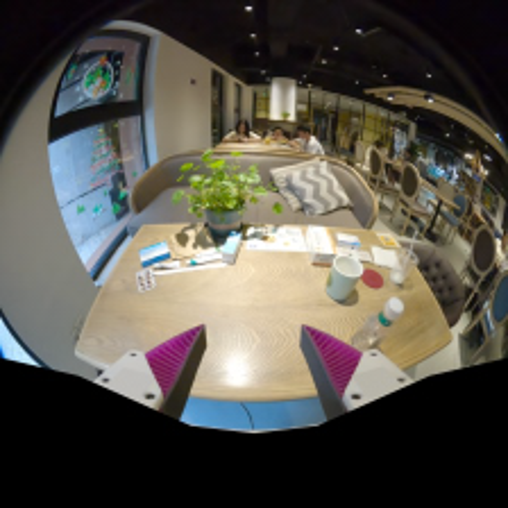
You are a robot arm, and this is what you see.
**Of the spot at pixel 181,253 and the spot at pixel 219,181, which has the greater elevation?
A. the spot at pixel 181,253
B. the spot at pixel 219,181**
B

